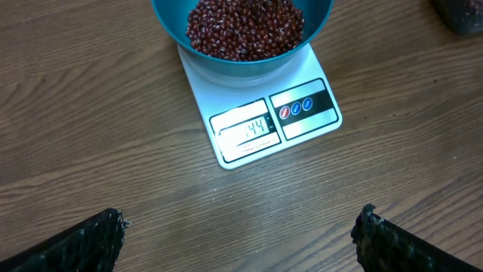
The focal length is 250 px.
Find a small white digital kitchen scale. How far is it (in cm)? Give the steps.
Pixel: (270, 110)
Edges: (200, 110), (320, 66)
Size in the image = sqrt((320 - 200)^2 + (110 - 66)^2) = 128 px
Actual size ≈ 15.1 cm
Depth = focal length * actual size / size in the image = 250 * 15.1 / 128 = 29.5 cm
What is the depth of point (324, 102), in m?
0.285
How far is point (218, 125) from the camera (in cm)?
27.6
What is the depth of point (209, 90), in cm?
28.3
